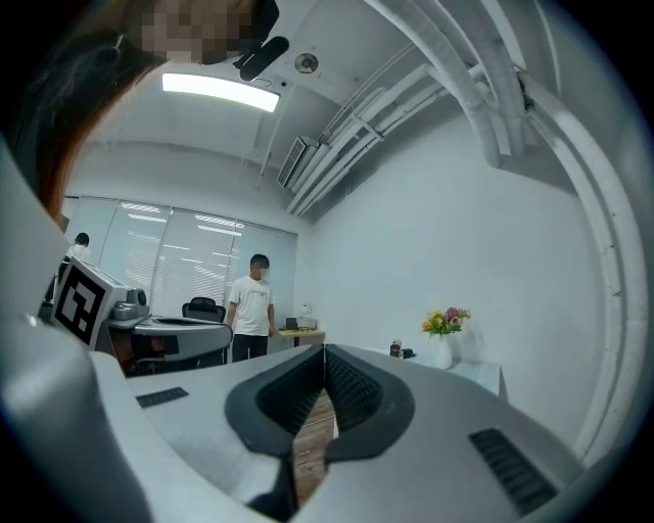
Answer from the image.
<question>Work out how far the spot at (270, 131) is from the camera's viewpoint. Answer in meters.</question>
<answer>approx. 1.793 meters</answer>
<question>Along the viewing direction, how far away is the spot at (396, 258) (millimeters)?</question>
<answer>approx. 1286 millimeters</answer>
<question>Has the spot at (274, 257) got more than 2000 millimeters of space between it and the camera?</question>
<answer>yes</answer>
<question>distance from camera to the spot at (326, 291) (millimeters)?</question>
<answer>approx. 2183 millimeters</answer>
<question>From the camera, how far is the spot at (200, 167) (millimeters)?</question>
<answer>approx. 1990 millimeters</answer>
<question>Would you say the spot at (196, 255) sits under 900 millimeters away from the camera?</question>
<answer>no</answer>
